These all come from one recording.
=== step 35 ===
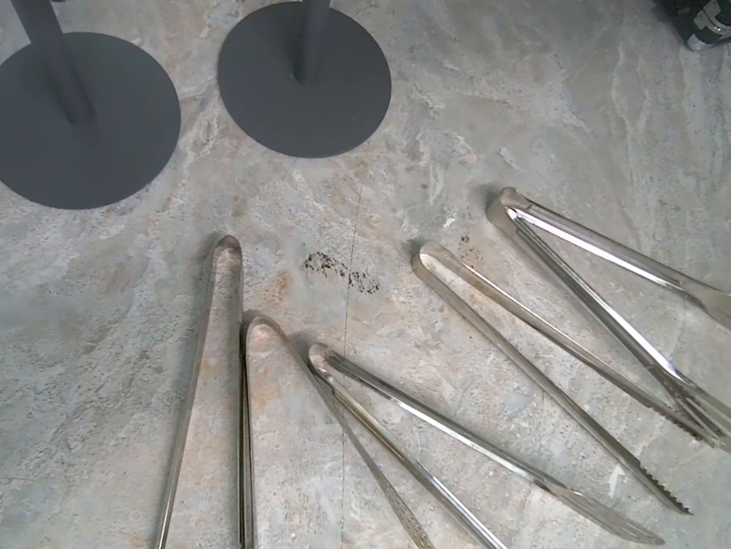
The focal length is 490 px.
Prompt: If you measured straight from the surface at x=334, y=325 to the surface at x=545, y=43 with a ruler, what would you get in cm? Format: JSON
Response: {"value_cm": 32.6}

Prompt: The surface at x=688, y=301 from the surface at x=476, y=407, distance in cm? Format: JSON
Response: {"value_cm": 20.3}

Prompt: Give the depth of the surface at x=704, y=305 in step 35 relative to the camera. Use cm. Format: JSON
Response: {"value_cm": 40.7}

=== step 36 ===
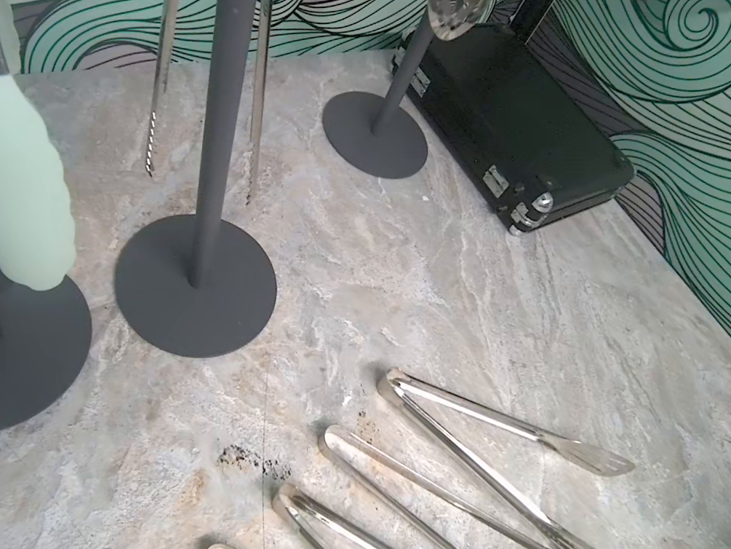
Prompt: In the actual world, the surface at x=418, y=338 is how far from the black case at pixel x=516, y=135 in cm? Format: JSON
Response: {"value_cm": 29.7}

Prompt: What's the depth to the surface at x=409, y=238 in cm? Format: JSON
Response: {"value_cm": 55.9}

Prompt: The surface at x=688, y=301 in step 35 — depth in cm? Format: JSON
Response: {"value_cm": 41.5}

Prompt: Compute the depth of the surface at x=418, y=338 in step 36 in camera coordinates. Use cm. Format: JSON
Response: {"value_cm": 48.9}

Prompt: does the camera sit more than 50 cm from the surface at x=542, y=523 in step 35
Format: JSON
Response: {"value": false}

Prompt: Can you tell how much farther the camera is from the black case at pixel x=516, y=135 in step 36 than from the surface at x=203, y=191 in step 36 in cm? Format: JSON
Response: {"value_cm": 30.1}

